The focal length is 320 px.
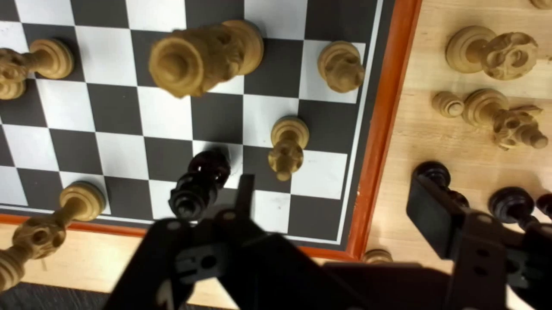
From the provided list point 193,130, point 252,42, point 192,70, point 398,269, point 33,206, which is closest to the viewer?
point 398,269

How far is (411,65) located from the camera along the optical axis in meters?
0.224

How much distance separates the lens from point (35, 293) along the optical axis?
54.42 inches

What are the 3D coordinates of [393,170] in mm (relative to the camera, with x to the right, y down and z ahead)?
(95, 12, 259)

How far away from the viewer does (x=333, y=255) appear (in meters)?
0.285

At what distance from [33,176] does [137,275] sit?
0.849 ft

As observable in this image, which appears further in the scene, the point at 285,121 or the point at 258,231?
the point at 285,121

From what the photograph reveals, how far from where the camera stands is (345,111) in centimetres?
22.3

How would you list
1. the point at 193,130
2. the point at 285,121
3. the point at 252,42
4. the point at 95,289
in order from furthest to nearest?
the point at 95,289 → the point at 193,130 → the point at 285,121 → the point at 252,42

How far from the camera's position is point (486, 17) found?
208mm

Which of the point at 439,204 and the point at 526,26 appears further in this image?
the point at 526,26

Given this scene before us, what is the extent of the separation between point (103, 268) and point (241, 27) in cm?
28.9

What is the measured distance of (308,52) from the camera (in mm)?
210

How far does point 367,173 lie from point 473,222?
0.131 m

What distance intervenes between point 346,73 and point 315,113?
70 millimetres

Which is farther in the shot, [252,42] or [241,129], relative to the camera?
[241,129]

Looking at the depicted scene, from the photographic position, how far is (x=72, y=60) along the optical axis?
227 millimetres

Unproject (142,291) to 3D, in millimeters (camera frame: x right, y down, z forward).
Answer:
(-34, 35, 81)

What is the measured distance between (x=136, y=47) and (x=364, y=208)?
0.213 metres

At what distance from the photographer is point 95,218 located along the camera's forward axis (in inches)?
11.42

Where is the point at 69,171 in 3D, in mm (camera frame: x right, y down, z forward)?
(-178, 14, 272)

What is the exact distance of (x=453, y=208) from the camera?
0.416ft

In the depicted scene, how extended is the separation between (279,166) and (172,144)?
0.111 meters
